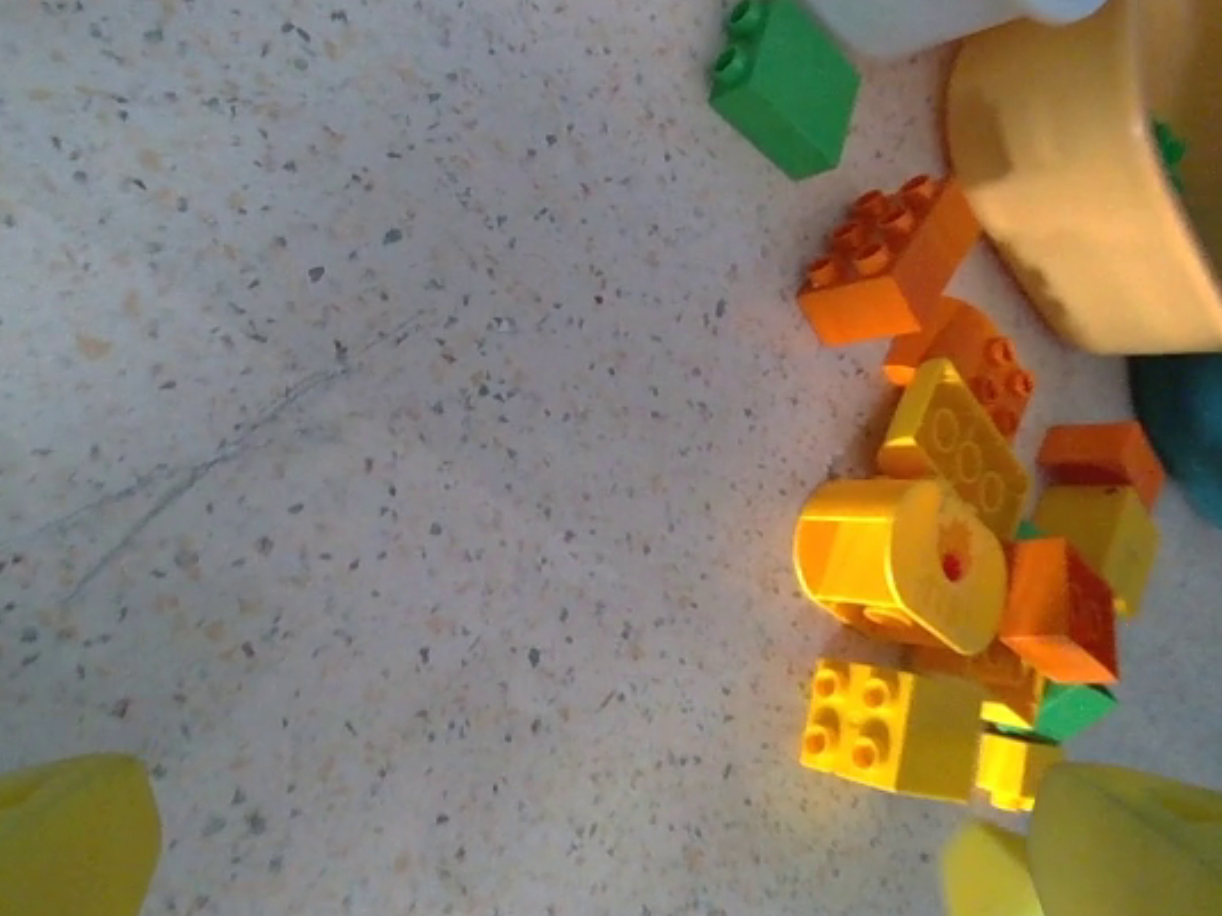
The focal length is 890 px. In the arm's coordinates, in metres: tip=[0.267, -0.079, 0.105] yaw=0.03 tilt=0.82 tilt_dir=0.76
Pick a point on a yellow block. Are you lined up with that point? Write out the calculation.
Yellow block: at (946, 435)
Where the gripper would land if lowered vertically: (278, 671)
Gap right in the image ≈ 0.194 m
Gap up in the image ≈ 0.054 m
Image right, in the arm's axes = (cos(yaw), sin(yaw)) = (cos(0.03), sin(0.03)) = (1.000, 0.030)
Image up, in the arm's axes = (-sin(yaw), cos(yaw)) = (-0.030, 1.000)
Move = gap right × image right + gap up × image up = 0.194 × (1.000, 0.030) + 0.054 × (-0.030, 1.000) = (0.192, 0.060) m
Target = tip + move = (0.267, -0.079) + (0.192, 0.060) = (0.459, -0.019) m
Length of the move = √(0.192² + 0.060²) = 0.201 m
Lined up (within 0.02 m)? 0.201 ≥ 0.02, so no
